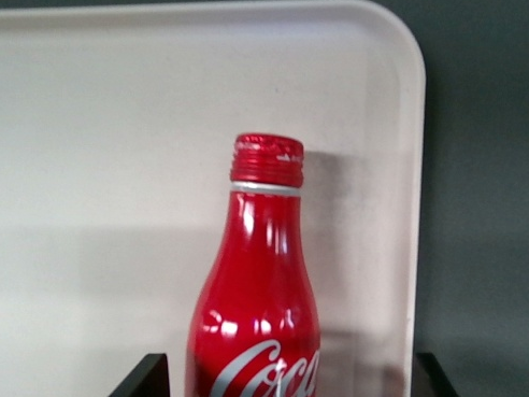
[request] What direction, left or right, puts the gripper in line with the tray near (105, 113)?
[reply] left
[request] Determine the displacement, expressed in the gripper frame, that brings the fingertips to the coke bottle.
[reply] 1.0 centimeters to the left, 1.4 centimeters up, 1.1 centimeters back
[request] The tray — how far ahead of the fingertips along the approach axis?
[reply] 6.6 centimeters
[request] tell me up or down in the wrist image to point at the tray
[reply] up
